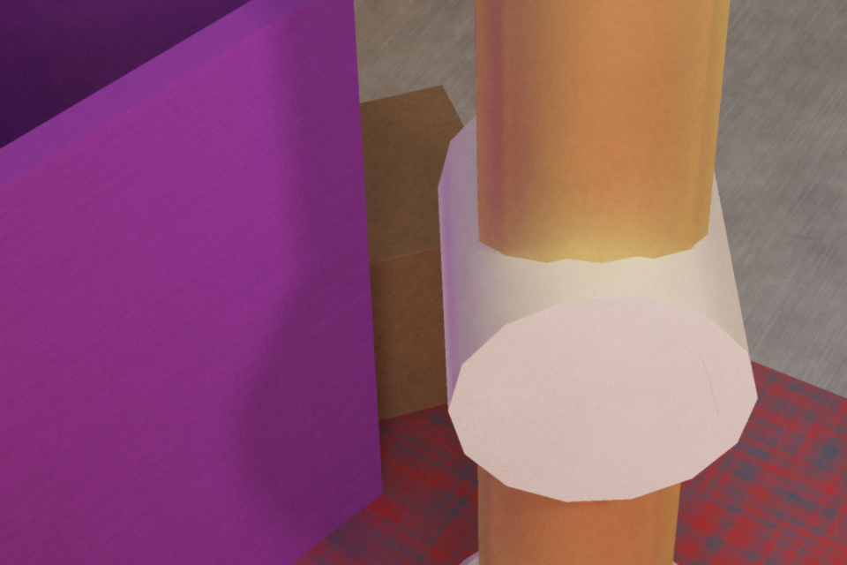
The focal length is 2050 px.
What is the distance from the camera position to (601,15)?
16.52 inches

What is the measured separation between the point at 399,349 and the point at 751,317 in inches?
44.33

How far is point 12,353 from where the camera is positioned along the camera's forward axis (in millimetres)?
532

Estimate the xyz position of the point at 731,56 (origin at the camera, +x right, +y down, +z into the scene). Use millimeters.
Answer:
(309, -226, 2055)

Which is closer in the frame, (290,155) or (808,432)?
(290,155)

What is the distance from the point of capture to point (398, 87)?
6.668 ft

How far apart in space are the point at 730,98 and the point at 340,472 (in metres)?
1.388

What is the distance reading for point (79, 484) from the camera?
1.905 feet

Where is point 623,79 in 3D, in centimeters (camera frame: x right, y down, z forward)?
(4.2, -4.3, 43.1)

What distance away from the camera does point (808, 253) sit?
1.852 metres

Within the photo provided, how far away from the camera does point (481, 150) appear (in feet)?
1.546

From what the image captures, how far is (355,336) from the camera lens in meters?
0.647

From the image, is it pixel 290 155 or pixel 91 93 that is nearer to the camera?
pixel 290 155

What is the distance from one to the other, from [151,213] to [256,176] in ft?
0.123

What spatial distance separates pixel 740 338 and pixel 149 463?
7.97 inches

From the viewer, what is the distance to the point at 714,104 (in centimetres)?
45.9

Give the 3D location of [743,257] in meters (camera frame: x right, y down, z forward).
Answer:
(0.289, -0.023, 1.850)

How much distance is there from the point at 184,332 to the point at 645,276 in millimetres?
166

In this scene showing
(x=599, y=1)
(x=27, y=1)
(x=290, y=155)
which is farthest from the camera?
(x=27, y=1)

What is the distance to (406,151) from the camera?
2.351ft

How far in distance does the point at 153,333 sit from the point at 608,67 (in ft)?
0.628

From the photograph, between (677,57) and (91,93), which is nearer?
(677,57)

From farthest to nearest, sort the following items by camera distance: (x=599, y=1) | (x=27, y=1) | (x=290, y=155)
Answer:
1. (x=27, y=1)
2. (x=290, y=155)
3. (x=599, y=1)
